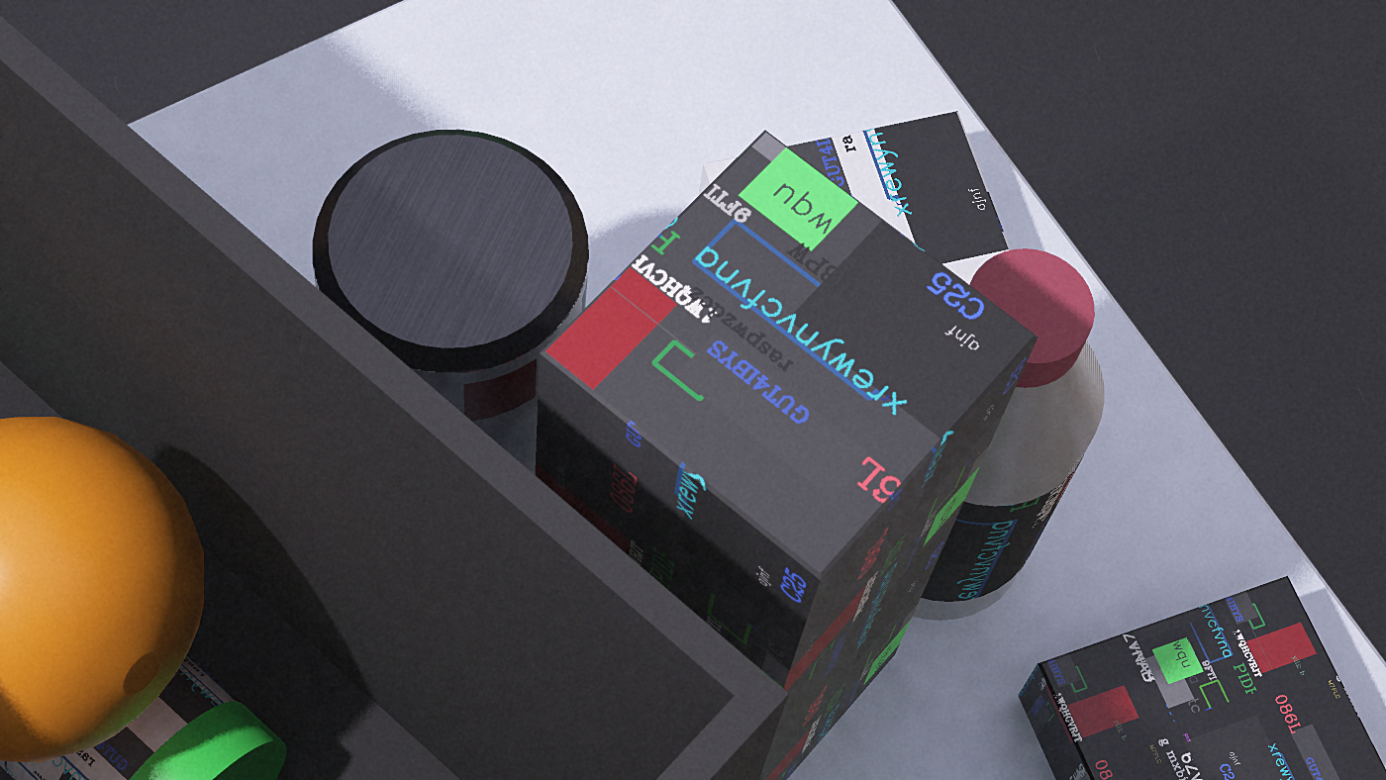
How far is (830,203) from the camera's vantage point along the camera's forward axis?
500mm

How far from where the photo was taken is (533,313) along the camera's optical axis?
0.569 m

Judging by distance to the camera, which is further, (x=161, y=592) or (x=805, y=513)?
(x=161, y=592)

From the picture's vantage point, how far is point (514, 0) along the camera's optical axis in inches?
29.60

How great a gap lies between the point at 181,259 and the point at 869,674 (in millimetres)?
245

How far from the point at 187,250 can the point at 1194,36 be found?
1.362 metres

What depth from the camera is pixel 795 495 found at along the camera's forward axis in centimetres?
47.1

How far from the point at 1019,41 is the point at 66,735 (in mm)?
1282

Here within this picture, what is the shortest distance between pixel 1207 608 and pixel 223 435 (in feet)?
0.878

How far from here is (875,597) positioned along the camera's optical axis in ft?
1.808

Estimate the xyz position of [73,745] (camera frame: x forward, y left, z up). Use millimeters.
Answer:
(548, 140, -81)

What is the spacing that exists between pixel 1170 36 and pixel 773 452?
132.9 centimetres

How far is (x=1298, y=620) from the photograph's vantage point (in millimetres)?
651

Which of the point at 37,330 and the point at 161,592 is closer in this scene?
the point at 161,592

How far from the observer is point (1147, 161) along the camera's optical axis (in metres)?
1.688

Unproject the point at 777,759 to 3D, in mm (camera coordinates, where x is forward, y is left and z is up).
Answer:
(602, -21, -92)

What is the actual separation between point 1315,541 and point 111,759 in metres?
1.128

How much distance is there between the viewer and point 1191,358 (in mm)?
1624

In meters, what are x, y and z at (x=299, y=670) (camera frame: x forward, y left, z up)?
(0.651, 0.106, -0.076)

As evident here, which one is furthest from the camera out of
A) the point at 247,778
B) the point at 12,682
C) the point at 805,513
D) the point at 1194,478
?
the point at 1194,478

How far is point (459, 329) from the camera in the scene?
565 mm

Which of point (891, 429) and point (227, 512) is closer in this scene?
point (891, 429)

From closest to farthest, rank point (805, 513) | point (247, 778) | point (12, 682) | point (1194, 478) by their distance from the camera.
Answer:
point (805, 513)
point (12, 682)
point (247, 778)
point (1194, 478)
